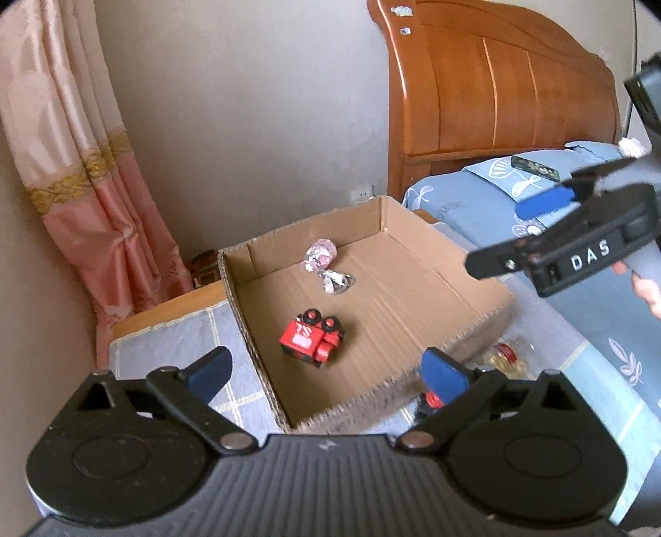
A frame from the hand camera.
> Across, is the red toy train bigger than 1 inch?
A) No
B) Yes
B
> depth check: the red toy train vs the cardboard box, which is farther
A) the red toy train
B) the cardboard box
B
